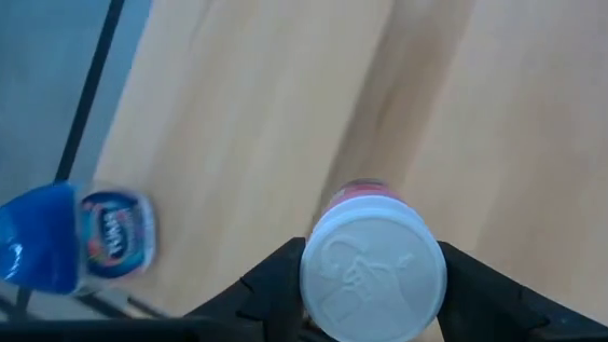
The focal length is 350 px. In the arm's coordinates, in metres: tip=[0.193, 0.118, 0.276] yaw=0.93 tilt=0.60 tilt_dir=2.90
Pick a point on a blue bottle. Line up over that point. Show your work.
Blue bottle: pixel (73, 234)
Spot straight below the gripper: (373, 257)
Offset right in the picture ≈ -0.191 m
Offset up in the picture ≈ 0.017 m
Picture right, in the arm's axes = (cos(yaw), sin(yaw)) = (cos(0.93), sin(0.93)) = (0.598, 0.802)
Picture up, in the arm's axes = (-sin(yaw), cos(yaw)) = (-0.802, 0.598)
Move = offset right * picture right + offset up * picture up = -0.191 * (0.598, 0.802) + 0.017 * (-0.802, 0.598) = (-0.128, -0.143) m
New position = tip + move = (0.193, 0.118) + (-0.128, -0.143) = (0.065, -0.025) m
Length of the move = sqrt((-0.128)^2 + (-0.143)^2) = 0.192 m
Lined up already (within 0.02 m)? 0.192 >= 0.02, so no
